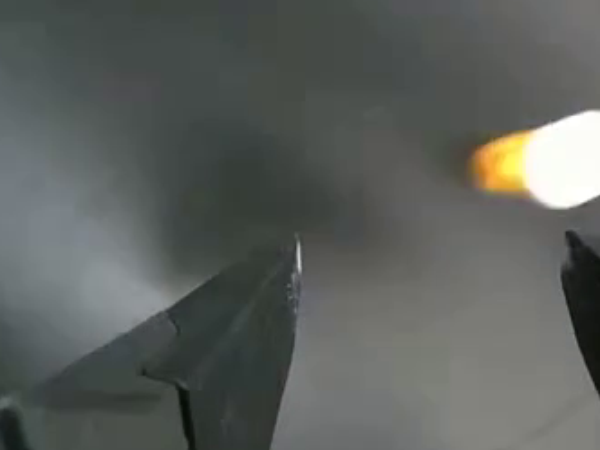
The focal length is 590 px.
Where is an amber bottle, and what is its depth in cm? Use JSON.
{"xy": [555, 161], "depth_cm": 18.8}
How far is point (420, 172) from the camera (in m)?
0.240
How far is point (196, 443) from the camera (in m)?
0.061
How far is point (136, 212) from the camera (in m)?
0.217
